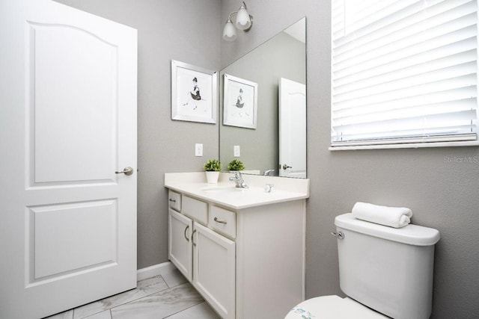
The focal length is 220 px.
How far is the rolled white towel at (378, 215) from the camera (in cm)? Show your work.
Edges: (351, 211), (411, 218)
True size ≈ 24.8 cm
Apparent size = √((411 - 351)² + (218 - 211)²) = 60 px
Depth = focal length × true size / apparent size = 220 × 24.8 / 60 = 90.9 cm
